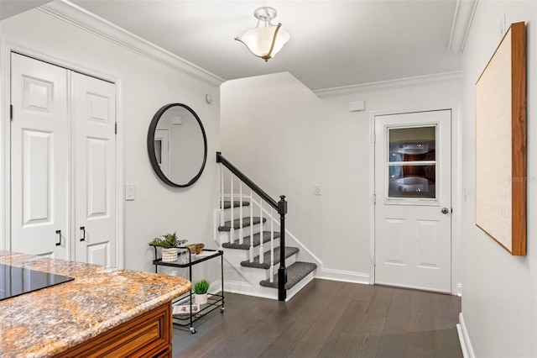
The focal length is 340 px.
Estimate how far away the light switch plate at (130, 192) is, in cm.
265.8
